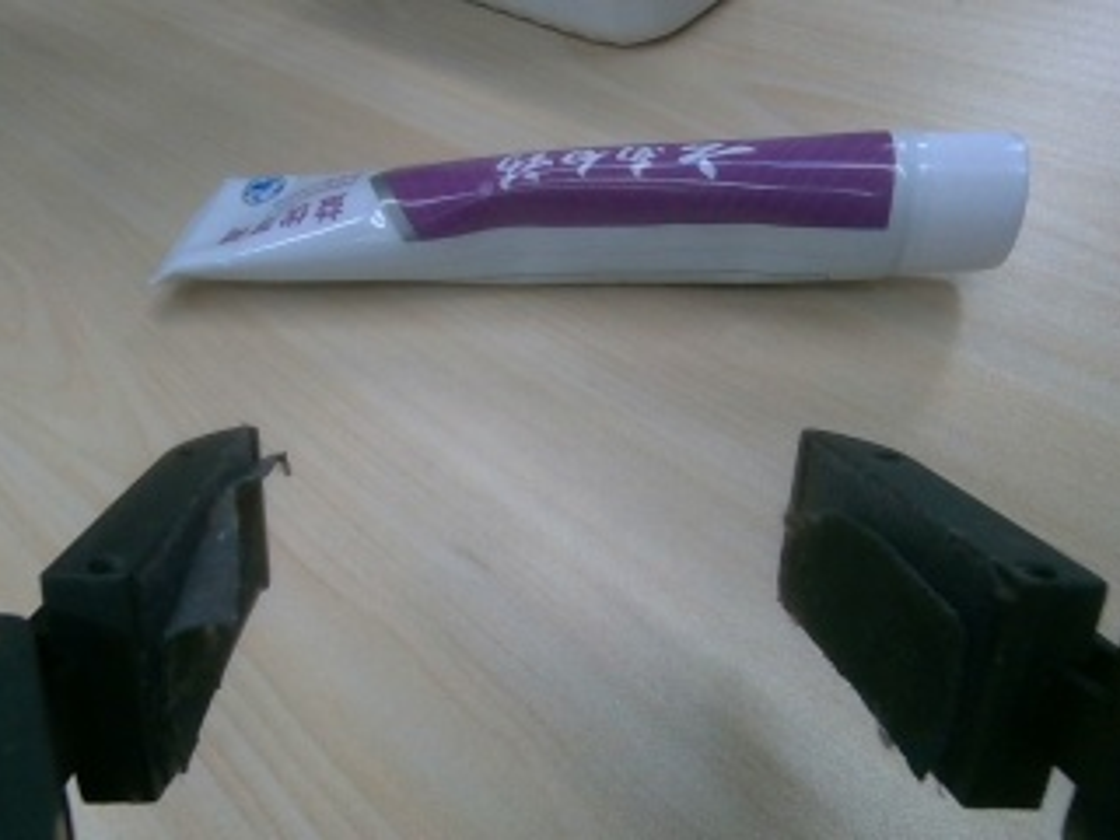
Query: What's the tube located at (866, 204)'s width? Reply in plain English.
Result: The width across the tube located at (866, 204) works out to 3.0cm.
